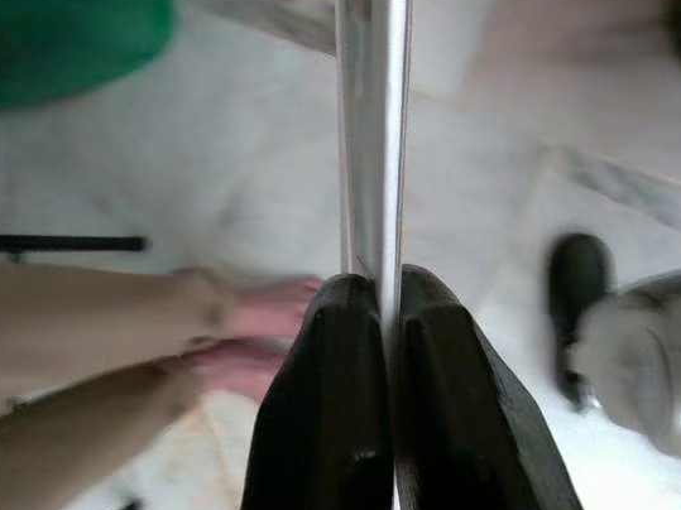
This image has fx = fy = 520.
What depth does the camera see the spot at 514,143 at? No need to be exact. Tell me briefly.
Close to 0.63 m.

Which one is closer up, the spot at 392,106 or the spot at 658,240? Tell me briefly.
The closer one is the spot at 392,106.

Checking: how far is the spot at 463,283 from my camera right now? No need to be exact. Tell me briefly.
Roughly 0.64 m.

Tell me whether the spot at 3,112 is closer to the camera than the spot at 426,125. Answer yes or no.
No

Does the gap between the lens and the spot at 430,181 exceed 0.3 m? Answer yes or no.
Yes

